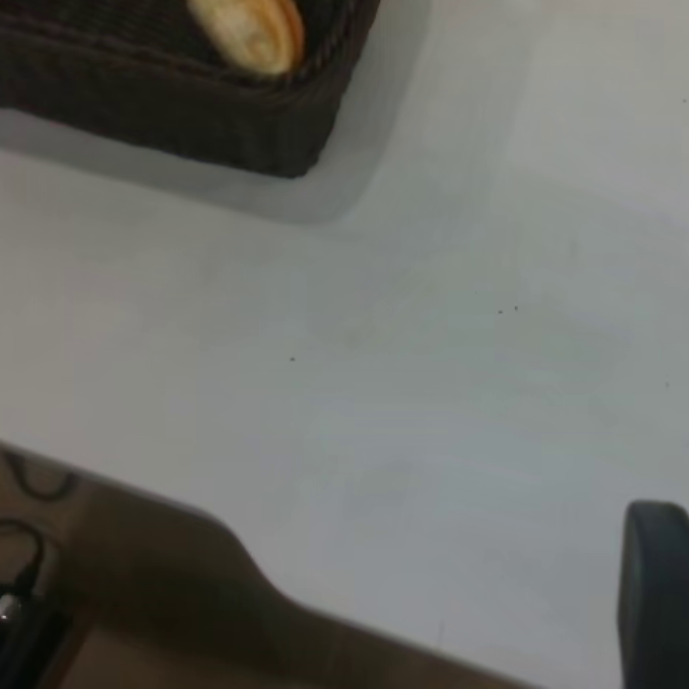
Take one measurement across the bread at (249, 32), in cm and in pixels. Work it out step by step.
Physical size ≈ 4.3 cm
Edges: (205, 32), (303, 32)
Size in pixels = 303 - 205 = 98 px
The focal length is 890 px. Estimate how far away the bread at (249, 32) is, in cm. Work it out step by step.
Distance from the camera = focal length · physical size / size in pixels = 890 · 4.3 / 98 = 39.1 cm
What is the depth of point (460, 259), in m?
0.481
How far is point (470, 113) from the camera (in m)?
0.524
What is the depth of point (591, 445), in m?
0.437
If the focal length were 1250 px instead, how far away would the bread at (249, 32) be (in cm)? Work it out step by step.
Distance from the camera = focal length · physical size / size in pixels = 1250 · 4.3 / 98 = 54.8 cm
